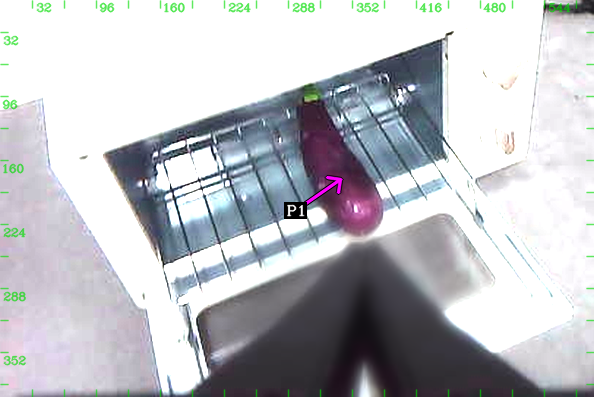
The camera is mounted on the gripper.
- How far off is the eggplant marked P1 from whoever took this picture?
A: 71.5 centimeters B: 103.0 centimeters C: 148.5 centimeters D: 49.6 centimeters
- D: 49.6 centimeters
